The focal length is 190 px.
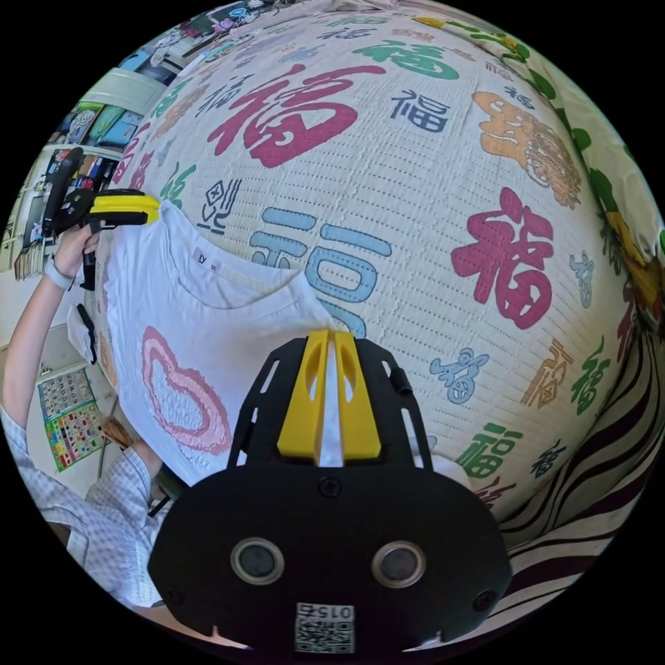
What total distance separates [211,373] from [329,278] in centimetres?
16.6

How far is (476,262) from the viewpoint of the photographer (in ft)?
0.386

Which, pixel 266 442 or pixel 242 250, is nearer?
pixel 266 442

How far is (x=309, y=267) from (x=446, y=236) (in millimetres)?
107

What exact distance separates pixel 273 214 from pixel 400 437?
0.177 metres

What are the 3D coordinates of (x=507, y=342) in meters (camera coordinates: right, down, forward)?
(0.145, 0.004, 0.125)

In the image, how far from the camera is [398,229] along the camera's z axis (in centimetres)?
12.6

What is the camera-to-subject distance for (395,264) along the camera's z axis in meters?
0.132

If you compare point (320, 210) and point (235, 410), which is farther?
point (235, 410)

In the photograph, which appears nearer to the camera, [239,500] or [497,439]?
[239,500]

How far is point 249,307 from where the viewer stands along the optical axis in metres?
0.162

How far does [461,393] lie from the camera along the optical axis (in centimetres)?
14.3

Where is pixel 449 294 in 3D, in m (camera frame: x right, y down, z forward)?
(0.086, -0.033, 0.128)

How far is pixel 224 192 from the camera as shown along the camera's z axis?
0.469 feet

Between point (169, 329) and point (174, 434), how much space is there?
0.216m

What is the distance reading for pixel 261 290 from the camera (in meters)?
0.156

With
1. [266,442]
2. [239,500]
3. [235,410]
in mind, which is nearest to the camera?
[239,500]

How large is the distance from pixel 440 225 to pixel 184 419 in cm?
39.1

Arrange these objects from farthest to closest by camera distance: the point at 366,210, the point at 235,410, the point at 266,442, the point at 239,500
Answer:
the point at 235,410, the point at 366,210, the point at 266,442, the point at 239,500

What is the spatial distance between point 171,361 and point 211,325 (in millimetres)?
109

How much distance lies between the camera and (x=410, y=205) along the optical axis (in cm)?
11.9

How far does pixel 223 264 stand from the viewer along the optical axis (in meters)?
0.158

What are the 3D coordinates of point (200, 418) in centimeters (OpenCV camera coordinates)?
(-18.6, 11.1, 21.9)
